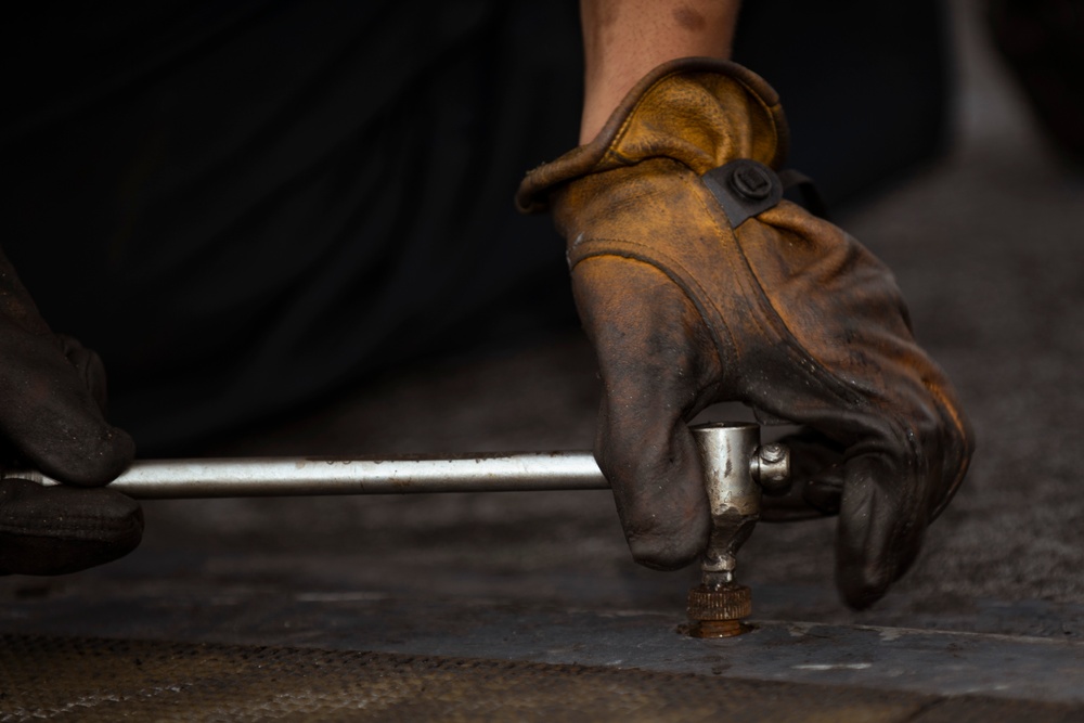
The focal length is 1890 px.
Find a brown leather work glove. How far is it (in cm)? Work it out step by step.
Location: (743, 327)
Opposite edges: (613, 115), (899, 575)
Apparent span = sqrt((899 - 613)^2 + (575 - 115)^2) = 542 px
Real span: about 20.4 cm
Distance from the camera = focal length * real span / apparent span = 1890 * 20.4 / 542 = 71.1 cm
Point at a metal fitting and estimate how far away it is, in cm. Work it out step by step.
Location: (731, 518)
Opposite edges: (713, 635), (746, 425)
Apparent span = sqrt((746 - 713)^2 + (635 - 425)^2) = 213 px
Real span: about 7.7 cm
Distance from the camera = focal length * real span / apparent span = 1890 * 7.7 / 213 = 68.3 cm
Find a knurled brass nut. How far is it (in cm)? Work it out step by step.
Location: (720, 603)
Opposite edges: (688, 604), (751, 602)
Apparent span = sqrt((751 - 688)^2 + (604 - 602)^2) = 63 px
Real span: about 2.3 cm
Distance from the camera = focal length * real span / apparent span = 1890 * 2.3 / 63 = 69.0 cm
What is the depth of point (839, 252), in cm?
73.0
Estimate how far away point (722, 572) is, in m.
0.701
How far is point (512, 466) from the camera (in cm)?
70.1
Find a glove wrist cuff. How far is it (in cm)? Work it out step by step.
Location: (676, 127)
Opposite edges: (520, 183), (776, 94)
Apparent span = sqrt((776 - 520)^2 + (183 - 94)^2) = 271 px
Real span: about 10.6 cm
Distance from the camera = focal length * real span / apparent span = 1890 * 10.6 / 271 = 73.9 cm
